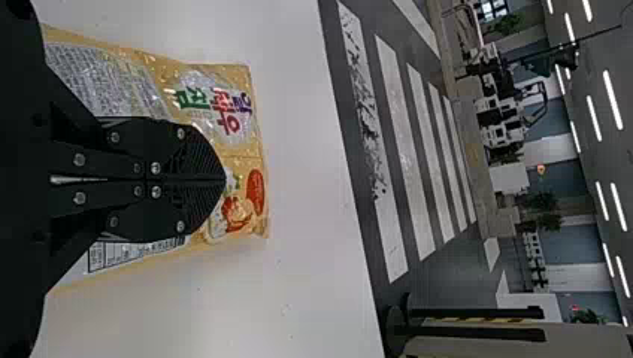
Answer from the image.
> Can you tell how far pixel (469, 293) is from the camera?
4310 millimetres
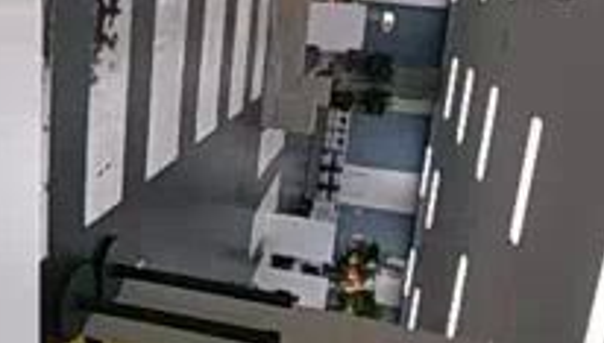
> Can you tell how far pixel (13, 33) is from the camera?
603 millimetres
